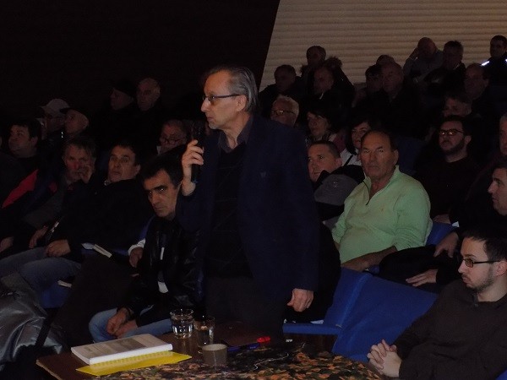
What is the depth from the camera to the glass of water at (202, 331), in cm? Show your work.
Opposite edges: (203, 315), (203, 346)
True size across the view ~ 10.4 cm
Size in pixels = 346 - 315 = 31 px
Focal length ~ 1140 px
Distance = focal length * true size / size in pixels = 1140 * 10.4 / 31 = 382.5 cm
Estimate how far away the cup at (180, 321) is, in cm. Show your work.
Opposite edges: (181, 308), (181, 338)
True size across the view ~ 10.2 cm
Size in pixels = 338 - 308 = 30 px
Distance = focal length * true size / size in pixels = 1140 * 10.2 / 30 = 387.6 cm
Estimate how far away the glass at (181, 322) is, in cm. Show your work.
Opposite edges: (181, 308), (181, 338)
True size across the view ~ 10.1 cm
Size in pixels = 338 - 308 = 30 px
Distance = focal length * true size / size in pixels = 1140 * 10.1 / 30 = 383.8 cm
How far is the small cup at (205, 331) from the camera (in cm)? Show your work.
Opposite edges: (202, 315), (202, 346)
True size across the view ~ 10.4 cm
Size in pixels = 346 - 315 = 31 px
Distance = focal length * true size / size in pixels = 1140 * 10.4 / 31 = 382.5 cm
